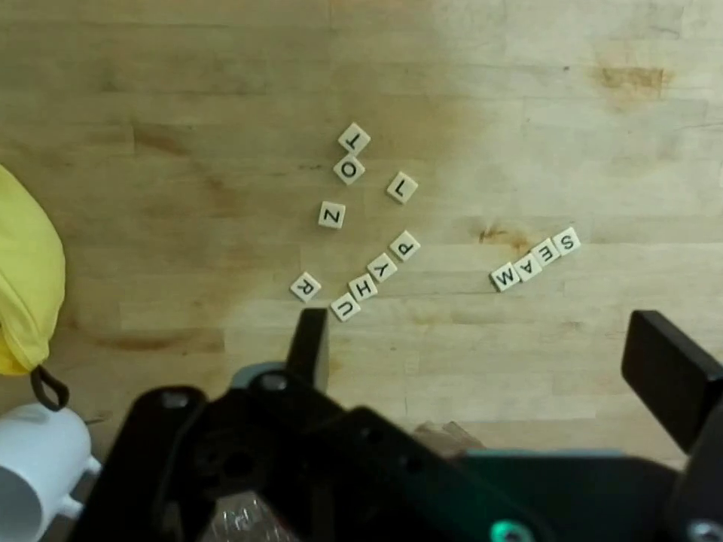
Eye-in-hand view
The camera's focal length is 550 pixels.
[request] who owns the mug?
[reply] Can't tell who owns it from a photo.
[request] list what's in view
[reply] letter tiles, white mug, yellow fabric item with dark loop, clear plastic, wooden surface, black gripper
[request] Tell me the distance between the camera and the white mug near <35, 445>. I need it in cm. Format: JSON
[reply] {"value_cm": 40.7}
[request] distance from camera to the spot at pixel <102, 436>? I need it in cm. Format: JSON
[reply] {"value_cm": 47.9}
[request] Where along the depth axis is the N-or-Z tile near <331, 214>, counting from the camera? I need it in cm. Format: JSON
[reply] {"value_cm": 43.7}
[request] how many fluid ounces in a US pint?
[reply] A US pint is 16 US fluid ounces.
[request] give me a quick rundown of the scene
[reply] A wooden surface seen from above, with small letter tiles scattered around the middle and a short row of them to the right. A yellow fabric item and a white mug are at the left edge, partly cut off. Dark gripper parts cover much of the bottom.
